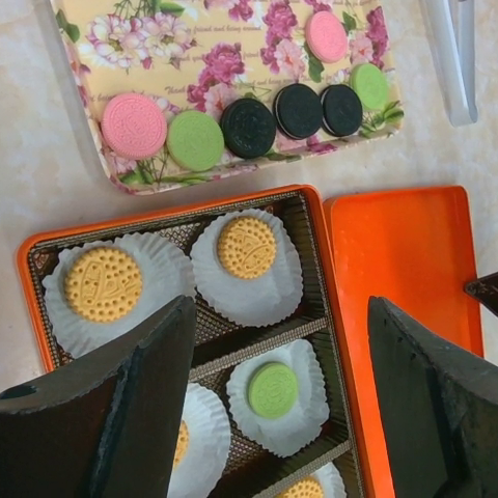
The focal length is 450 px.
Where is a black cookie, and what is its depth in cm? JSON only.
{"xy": [296, 104], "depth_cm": 37.4}
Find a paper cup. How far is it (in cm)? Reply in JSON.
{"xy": [283, 435], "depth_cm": 36.2}
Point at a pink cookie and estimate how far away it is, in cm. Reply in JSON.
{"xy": [134, 119], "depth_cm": 30.7}
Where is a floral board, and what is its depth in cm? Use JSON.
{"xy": [194, 52], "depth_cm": 33.7}
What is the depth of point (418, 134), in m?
0.482
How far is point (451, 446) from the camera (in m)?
0.077
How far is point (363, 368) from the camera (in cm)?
43.1
